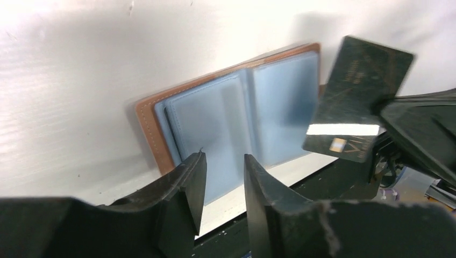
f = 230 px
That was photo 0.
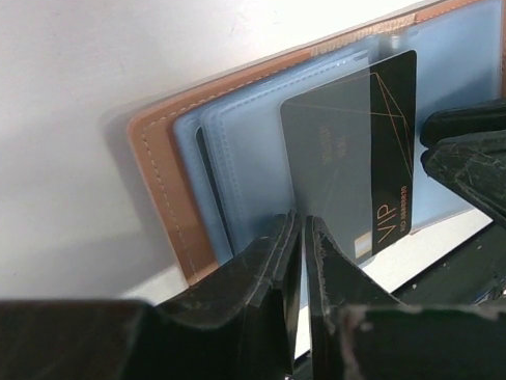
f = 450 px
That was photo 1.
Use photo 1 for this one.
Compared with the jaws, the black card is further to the right in the image.
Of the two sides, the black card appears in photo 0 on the right.
